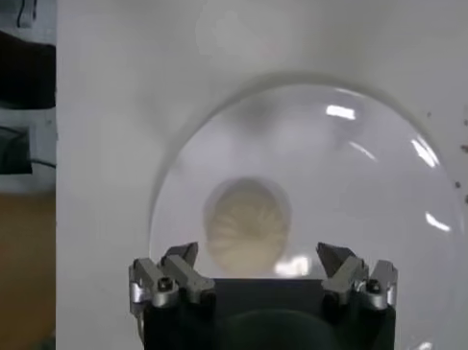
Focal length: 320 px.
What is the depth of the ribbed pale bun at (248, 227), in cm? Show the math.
True span ~ 8.9 cm
Endpoints: (205, 227), (289, 227)
Span in the image = 289 - 205 = 84 px
Depth = focal length * true span / span in the image = 320 * 8.9 / 84 = 33.9 cm
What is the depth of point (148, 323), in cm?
13.2
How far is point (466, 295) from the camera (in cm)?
34.4
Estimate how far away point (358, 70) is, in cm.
34.7
